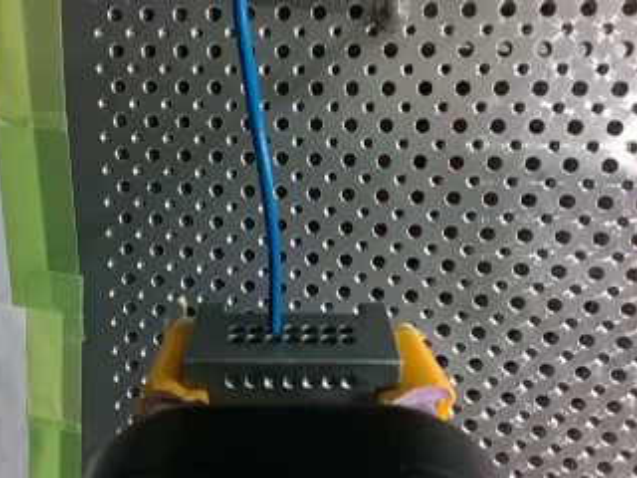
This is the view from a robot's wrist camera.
The camera is separated from point (466, 355) by 367 mm.
Taking depth into account, point (156, 90) and point (466, 355) are 245 mm apart.
In the real scene, point (409, 126) and point (42, 451) are separated by 337 mm, point to point.
Point (156, 90) is at a depth of 356 mm.
